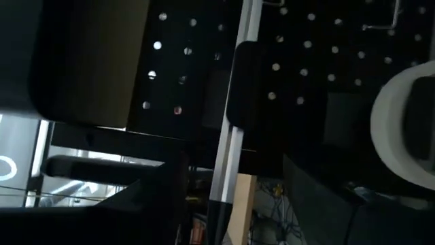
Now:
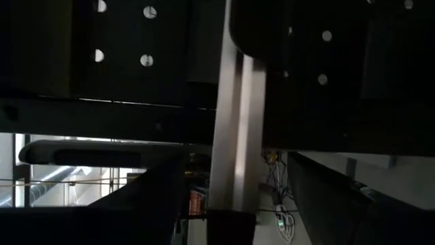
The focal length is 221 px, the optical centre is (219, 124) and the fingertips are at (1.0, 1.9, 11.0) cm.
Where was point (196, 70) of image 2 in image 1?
[208, 116]
